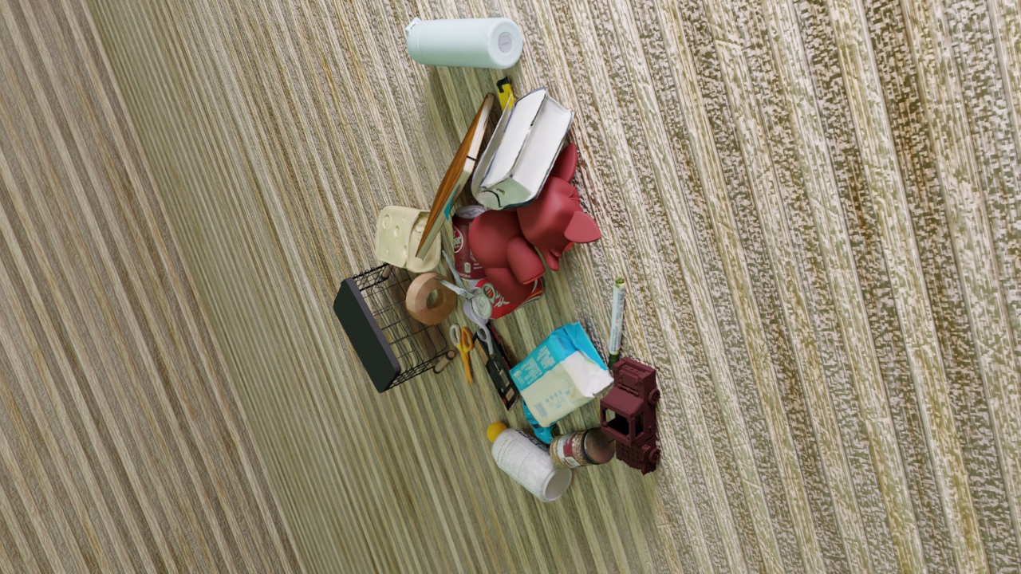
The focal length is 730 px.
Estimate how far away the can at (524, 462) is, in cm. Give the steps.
Endpoints: (487, 430), (566, 491)
Actual size ≈ 17.1 cm
Size in pixels = √((566 − 487)² + (491 − 430)²) = 100 px
Distance from the camera = focal length × actual size / size in pixels = 730 × 17.1 / 100 = 124.8 cm
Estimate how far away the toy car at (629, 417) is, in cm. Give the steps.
Endpoints: (629, 357), (631, 467)
Actual size ≈ 15.6 cm
Size in pixels = √((631 − 629)² + (467 − 357)²) = 110 px
Distance from the camera = focal length × actual size / size in pixels = 730 × 15.6 / 110 = 103.5 cm
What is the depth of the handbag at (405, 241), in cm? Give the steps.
Endpoints: (411, 207), (411, 272)
Actual size ≈ 11.8 cm
Size in pixels = 272 − 207 = 65 px
Distance from the camera = focal length × actual size / size in pixels = 730 × 11.8 / 65 = 132.5 cm
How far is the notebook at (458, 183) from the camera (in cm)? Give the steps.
Endpoints: (495, 98), (416, 257)
Actual size ≈ 26.8 cm
Size in pixels = √((495 − 416)² + (257 − 98)²) = 178 px
Distance from the camera = focal length × actual size / size in pixels = 730 × 26.8 / 178 = 109.9 cm
